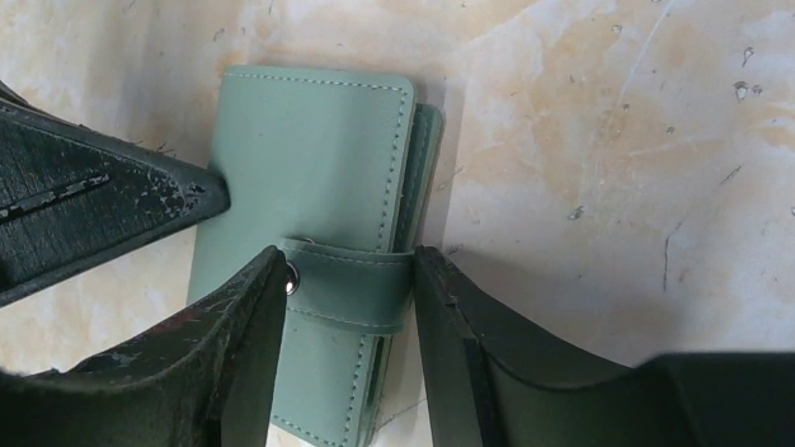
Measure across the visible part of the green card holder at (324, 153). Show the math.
Physical span ≈ 10.5 cm
Opposite edges: (272, 420), (338, 71)
Span in the image = sqrt((338 - 272)^2 + (420 - 71)^2) = 355 px
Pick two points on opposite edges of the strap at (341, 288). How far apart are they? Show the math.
Physical span ≈ 2.2 cm
Opposite edges: (337, 327), (346, 250)
Span in the image = sqrt((346 - 337)^2 + (327 - 250)^2) = 78 px
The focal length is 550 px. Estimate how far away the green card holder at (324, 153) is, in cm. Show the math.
Depth = focal length * physical span / span in the image = 550 * 10.5 / 355 = 16.3 cm
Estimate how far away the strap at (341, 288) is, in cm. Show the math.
Depth = focal length * physical span / span in the image = 550 * 2.2 / 78 = 15.5 cm
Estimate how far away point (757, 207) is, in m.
0.112
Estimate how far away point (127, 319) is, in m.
0.233
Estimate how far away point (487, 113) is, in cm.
14.5
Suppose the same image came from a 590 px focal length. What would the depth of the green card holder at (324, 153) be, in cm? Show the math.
Depth = focal length * physical span / span in the image = 590 * 10.5 / 355 = 17.5 cm
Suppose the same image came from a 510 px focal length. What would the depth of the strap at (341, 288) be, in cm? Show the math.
Depth = focal length * physical span / span in the image = 510 * 2.2 / 78 = 14.4 cm
